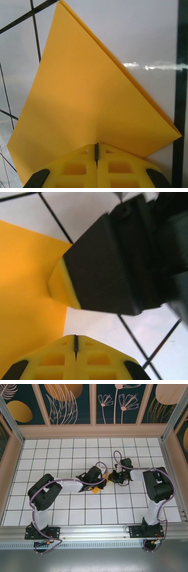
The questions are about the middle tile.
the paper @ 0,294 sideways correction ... 5.7 cm left
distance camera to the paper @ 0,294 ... 11.6 cm
